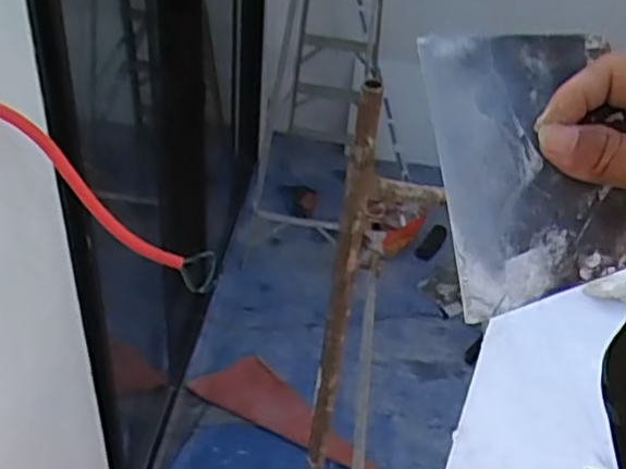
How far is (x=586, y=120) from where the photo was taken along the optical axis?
351 mm

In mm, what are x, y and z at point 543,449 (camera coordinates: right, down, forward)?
(253, 237, 778)

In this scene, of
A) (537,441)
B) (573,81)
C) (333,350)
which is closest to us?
(573,81)

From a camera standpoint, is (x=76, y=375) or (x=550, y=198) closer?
(x=550, y=198)

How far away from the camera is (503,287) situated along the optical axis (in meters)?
0.34

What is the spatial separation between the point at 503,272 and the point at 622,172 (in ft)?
0.23

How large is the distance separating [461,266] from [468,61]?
0.349 feet

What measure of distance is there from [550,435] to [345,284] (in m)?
0.67

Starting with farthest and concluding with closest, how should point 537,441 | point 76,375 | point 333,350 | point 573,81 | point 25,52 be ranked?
point 76,375 > point 333,350 > point 25,52 > point 537,441 > point 573,81

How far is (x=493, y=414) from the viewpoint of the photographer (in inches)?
31.35

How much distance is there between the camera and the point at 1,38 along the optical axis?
4.152ft

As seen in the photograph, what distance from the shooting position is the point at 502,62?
36.4cm

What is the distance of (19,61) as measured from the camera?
4.239 feet

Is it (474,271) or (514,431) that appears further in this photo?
(514,431)

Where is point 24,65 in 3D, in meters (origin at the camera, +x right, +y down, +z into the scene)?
(-0.490, -0.288, 1.296)

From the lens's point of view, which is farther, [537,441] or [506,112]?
[537,441]

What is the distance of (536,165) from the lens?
350 mm

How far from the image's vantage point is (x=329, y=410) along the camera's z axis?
1.65 m

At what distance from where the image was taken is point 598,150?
1.073ft

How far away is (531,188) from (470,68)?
70mm

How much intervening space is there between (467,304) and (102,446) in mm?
1869

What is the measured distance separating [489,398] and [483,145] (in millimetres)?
515

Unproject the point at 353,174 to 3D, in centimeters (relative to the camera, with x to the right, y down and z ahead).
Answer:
(6.9, -10.1, 122.9)
